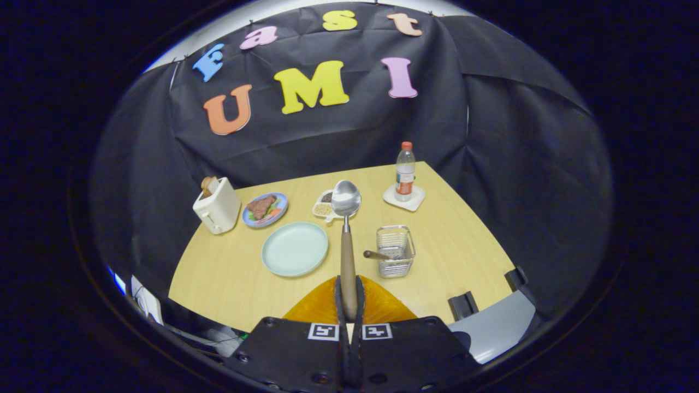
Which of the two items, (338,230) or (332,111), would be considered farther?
(332,111)

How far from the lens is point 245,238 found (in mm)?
517

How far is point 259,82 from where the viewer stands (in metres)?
0.57

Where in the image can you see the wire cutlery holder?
(395, 251)

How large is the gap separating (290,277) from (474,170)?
106.1cm

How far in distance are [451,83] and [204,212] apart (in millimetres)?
1308

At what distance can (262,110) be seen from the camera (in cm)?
67.9

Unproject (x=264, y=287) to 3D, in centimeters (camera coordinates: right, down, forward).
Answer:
(-23.2, 25.7, 35.3)

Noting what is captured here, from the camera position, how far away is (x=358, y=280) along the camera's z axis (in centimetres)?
12.6

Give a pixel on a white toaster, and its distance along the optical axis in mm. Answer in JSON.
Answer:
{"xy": [216, 205], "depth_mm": 460}

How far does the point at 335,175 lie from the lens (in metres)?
0.84

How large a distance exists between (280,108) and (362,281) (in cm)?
90.3

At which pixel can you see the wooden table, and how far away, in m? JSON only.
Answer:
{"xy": [229, 273], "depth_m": 0.385}

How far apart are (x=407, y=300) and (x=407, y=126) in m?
0.90

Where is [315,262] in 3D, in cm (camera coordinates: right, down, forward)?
(-10.0, 18.1, 41.7)

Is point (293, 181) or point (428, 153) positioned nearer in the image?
point (293, 181)

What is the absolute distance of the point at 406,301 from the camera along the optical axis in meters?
0.30

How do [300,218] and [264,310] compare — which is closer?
[264,310]

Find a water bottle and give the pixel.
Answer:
(405, 172)

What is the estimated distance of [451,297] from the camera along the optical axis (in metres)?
0.27

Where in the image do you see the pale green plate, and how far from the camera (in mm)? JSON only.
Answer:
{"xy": [295, 249], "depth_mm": 461}

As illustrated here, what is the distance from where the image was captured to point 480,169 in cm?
78.9

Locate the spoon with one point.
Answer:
(345,211)
